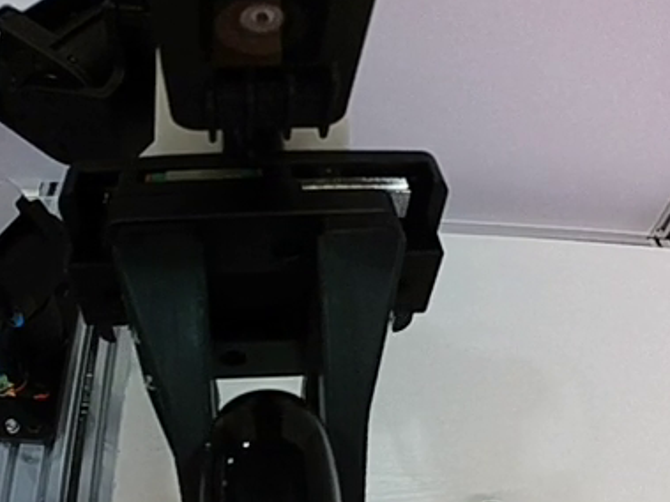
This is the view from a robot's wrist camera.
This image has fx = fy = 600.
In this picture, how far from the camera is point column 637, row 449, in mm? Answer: 500 mm.
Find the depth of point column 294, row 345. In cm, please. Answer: 16.8 cm.
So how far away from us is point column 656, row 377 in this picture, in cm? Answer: 56.1 cm.
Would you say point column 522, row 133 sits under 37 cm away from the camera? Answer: No.
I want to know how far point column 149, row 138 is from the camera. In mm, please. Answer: 236 mm.
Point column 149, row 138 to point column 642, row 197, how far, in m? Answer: 0.709 m.
